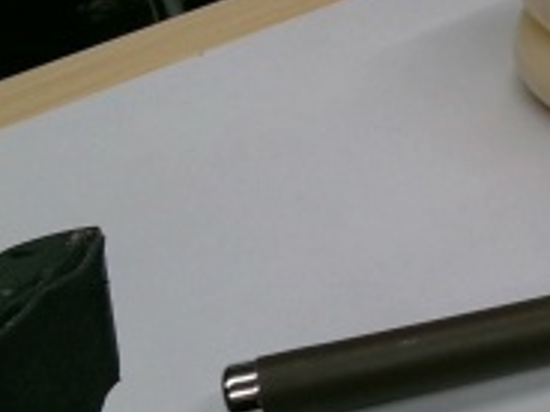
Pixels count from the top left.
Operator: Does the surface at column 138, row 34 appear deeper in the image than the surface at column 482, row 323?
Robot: Yes.
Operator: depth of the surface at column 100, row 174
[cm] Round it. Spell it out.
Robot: Twenty-nine centimetres.
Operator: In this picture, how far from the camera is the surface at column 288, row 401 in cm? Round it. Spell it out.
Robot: Seventeen centimetres.
